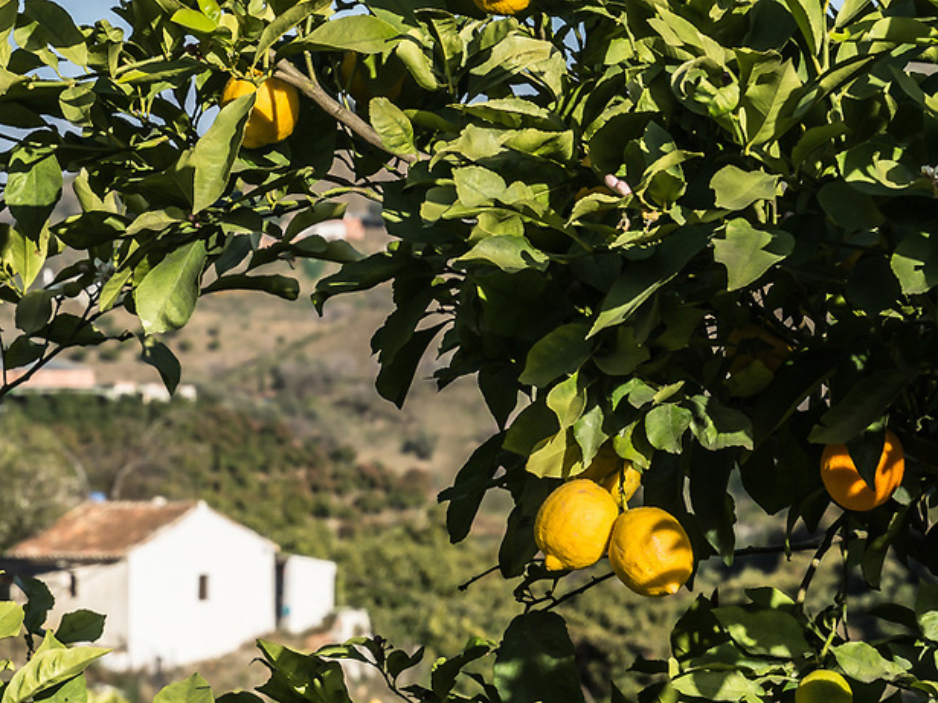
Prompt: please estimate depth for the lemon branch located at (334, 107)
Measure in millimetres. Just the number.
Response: 1522

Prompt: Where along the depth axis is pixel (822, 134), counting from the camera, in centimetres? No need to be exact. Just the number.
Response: 150

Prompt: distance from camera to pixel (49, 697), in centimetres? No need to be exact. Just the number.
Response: 151

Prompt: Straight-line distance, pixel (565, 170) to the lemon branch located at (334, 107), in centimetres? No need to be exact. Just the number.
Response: 19

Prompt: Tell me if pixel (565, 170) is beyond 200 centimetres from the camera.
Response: No

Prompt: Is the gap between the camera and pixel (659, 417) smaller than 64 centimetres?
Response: No

